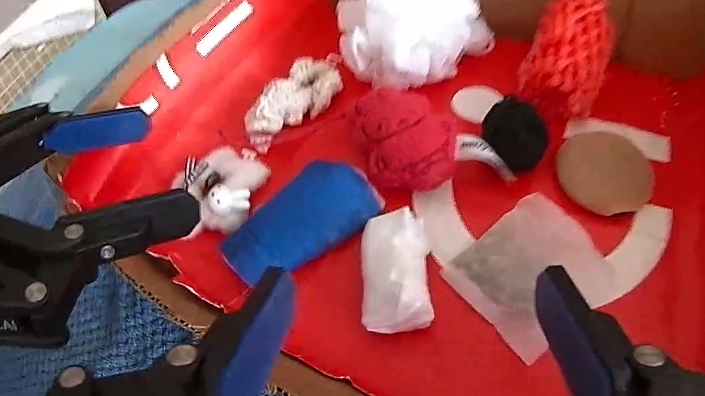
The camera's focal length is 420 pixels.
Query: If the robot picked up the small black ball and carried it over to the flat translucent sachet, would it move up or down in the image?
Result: down
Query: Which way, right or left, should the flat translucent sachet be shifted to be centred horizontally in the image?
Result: left
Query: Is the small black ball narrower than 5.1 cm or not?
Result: yes
